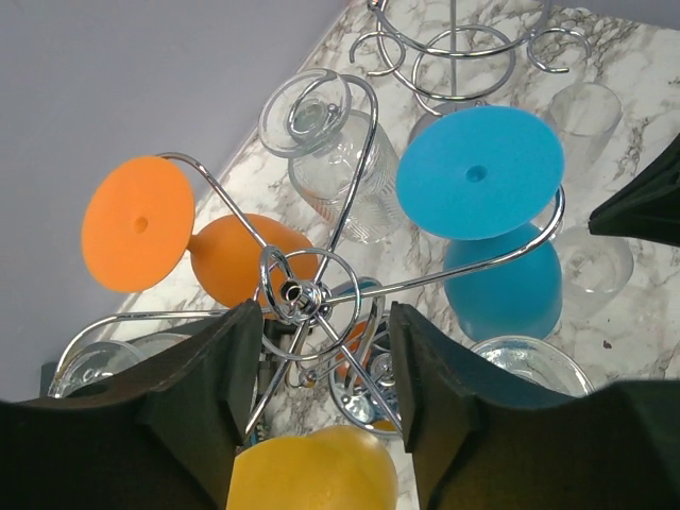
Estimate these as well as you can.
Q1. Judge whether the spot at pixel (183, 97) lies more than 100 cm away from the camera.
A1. No.

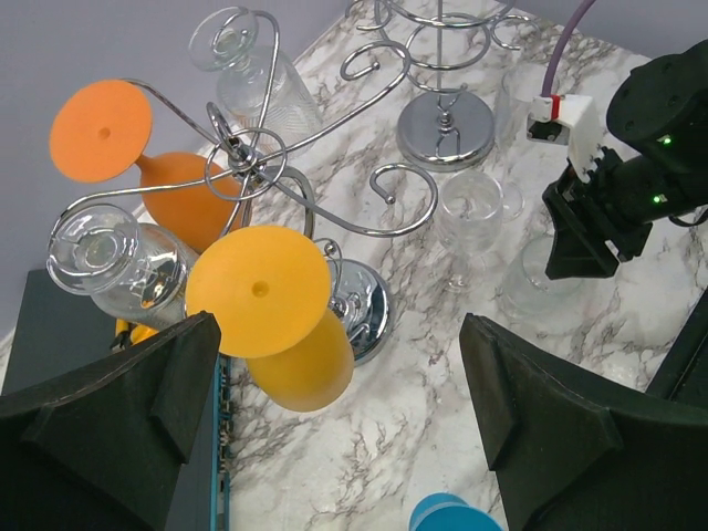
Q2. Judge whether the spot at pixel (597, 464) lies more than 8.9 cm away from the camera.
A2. No.

